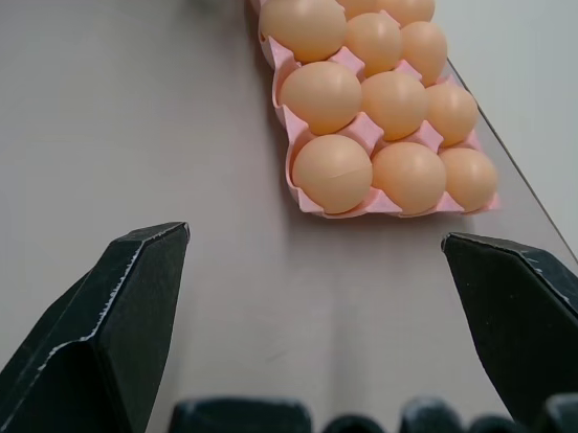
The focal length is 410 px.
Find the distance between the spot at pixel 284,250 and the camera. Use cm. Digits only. 20.1
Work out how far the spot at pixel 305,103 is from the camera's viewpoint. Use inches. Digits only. 8.2
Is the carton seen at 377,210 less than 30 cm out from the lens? Yep.
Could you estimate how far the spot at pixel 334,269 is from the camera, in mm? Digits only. 206
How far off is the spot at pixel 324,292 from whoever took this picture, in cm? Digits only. 19.6
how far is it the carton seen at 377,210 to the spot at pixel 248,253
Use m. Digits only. 0.067
